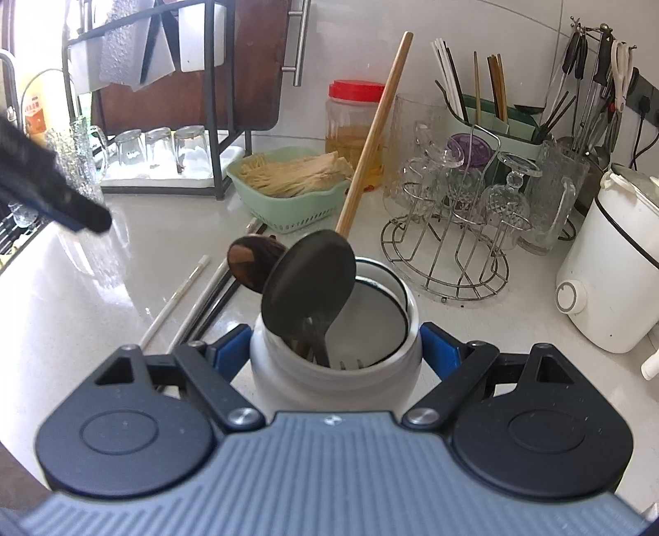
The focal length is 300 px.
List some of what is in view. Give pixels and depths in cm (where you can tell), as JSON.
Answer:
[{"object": "long wooden handle", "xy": [374, 135]}, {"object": "wire glass rack", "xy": [449, 247]}, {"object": "red-lidded jar", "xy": [354, 119], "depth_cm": 40.7}, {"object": "brown wooden spoon", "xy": [251, 263]}, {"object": "white utensil jar", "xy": [336, 384], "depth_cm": 9.7}, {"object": "dark ladle", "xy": [309, 288], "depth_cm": 10.0}]

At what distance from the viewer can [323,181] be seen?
33.0 cm

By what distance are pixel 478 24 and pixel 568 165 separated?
28.1cm

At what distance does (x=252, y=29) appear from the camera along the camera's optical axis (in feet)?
1.21

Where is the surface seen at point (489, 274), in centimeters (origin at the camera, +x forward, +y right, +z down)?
(33.8, 19.1, 2.6)

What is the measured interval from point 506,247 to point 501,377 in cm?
34.0

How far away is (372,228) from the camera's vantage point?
0.40 m

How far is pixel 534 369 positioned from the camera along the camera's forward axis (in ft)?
0.22

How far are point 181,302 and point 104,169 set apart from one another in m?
0.35

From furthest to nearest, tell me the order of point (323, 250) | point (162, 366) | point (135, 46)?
point (135, 46) > point (323, 250) > point (162, 366)

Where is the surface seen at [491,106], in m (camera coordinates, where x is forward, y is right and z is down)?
(0.411, 0.260, -0.243)

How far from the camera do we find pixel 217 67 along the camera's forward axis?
14.66 inches

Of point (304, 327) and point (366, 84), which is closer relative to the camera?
point (304, 327)

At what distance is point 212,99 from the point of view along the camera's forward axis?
1.099 feet

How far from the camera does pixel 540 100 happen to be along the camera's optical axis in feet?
1.36

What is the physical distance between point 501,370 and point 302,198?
0.894ft

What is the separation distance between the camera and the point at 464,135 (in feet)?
1.04
